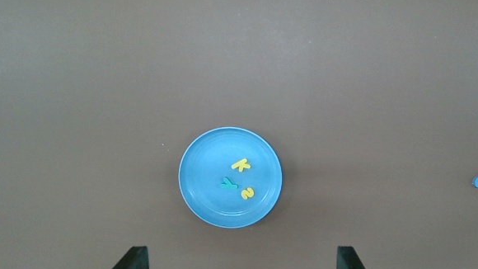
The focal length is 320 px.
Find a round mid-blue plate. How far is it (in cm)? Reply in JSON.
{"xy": [231, 191], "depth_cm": 62.9}
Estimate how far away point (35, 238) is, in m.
0.659
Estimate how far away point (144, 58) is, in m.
0.608
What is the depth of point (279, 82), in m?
0.608
